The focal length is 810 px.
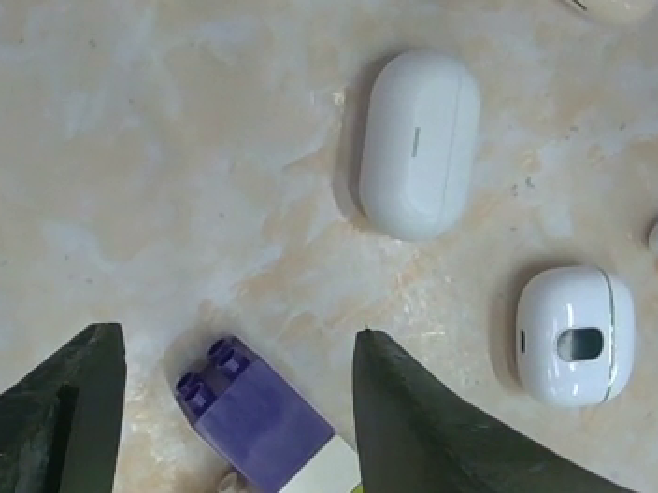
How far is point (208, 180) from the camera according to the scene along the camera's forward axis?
28.2cm

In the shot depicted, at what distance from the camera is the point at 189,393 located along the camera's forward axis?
0.27 metres

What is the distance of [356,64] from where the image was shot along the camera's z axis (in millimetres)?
296

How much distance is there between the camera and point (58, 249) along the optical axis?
26.6 cm

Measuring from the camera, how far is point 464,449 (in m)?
0.09

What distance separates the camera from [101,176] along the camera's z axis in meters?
0.27

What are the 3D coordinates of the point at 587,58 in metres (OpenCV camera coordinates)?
(0.099, -0.073, 0.328)

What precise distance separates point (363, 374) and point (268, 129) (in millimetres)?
169

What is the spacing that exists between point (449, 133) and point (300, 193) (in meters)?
0.06

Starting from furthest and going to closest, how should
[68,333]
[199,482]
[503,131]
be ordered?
[503,131]
[199,482]
[68,333]

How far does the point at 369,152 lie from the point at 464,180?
0.04m

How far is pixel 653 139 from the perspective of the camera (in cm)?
34.2

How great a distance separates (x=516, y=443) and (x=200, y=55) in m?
0.21

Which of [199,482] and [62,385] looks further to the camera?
[199,482]

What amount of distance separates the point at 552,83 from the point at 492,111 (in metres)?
0.03

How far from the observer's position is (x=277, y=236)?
292 mm

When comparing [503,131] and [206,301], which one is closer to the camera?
[206,301]

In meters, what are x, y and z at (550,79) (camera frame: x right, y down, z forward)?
(0.084, -0.064, 0.323)

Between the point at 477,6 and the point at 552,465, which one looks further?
the point at 477,6

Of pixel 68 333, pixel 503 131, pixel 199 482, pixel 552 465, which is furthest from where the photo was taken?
pixel 503 131

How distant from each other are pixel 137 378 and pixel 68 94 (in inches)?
3.98

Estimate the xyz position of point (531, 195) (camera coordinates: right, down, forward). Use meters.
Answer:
(0.077, -0.020, 0.326)

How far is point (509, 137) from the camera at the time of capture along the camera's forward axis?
0.32 metres
